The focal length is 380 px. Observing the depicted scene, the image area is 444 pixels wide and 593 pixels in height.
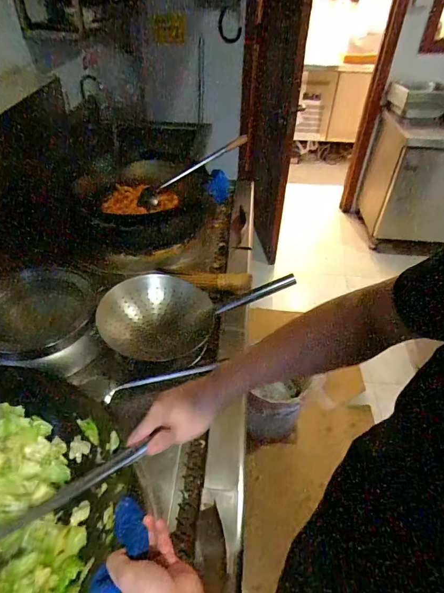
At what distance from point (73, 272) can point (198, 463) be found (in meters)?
0.617

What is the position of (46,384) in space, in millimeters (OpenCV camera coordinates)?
(-410, 204, 878)

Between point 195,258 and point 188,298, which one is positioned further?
point 195,258

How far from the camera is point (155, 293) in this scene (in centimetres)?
102.4

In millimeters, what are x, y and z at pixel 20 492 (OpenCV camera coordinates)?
(-334, 323, 624)

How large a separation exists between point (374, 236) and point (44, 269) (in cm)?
208.1

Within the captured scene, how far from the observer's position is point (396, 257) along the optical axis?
2.438 meters

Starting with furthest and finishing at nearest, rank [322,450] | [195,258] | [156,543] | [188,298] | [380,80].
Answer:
[380,80] > [322,450] > [195,258] > [188,298] > [156,543]

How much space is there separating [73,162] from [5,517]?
936 mm

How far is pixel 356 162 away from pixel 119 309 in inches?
85.41

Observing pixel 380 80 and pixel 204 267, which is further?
pixel 380 80

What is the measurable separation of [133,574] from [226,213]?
121.1cm

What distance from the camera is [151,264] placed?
122.7 centimetres

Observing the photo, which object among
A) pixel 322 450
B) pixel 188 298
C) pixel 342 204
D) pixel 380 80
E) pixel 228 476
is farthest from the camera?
pixel 342 204

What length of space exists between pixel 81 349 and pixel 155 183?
704mm

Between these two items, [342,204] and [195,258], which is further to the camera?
[342,204]

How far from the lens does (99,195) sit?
1260 mm

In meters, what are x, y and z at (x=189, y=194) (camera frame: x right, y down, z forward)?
(-0.118, -0.365, 1.337)

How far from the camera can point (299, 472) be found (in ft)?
4.537

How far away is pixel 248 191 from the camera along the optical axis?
147.0cm

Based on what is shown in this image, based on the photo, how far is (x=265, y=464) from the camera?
140.1 centimetres

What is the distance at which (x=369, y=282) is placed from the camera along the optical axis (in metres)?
2.296

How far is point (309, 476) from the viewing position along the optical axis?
4.502 ft
